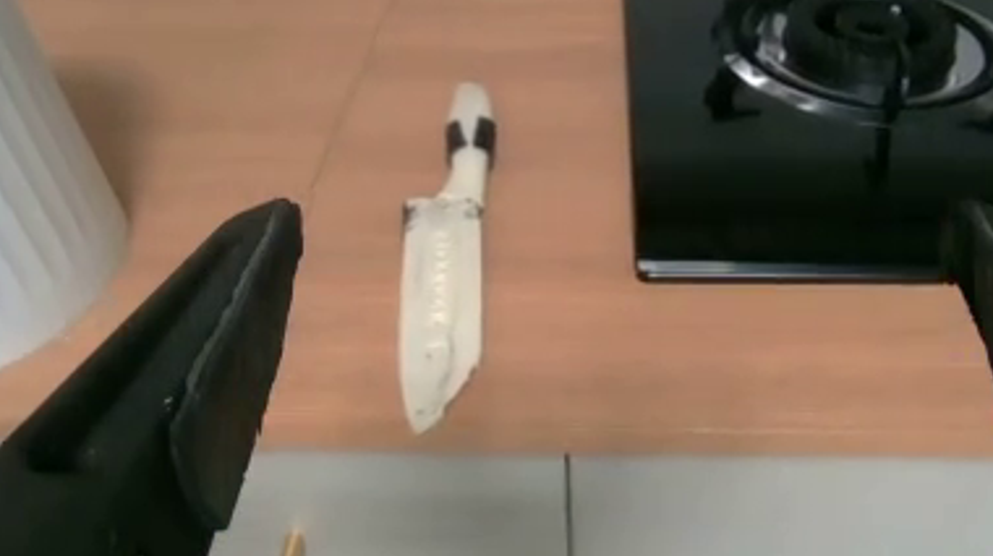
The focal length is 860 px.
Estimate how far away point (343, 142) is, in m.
0.51
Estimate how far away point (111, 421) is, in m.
0.08
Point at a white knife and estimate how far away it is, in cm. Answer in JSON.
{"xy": [442, 217], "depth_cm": 43.5}
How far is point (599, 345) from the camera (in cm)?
39.2
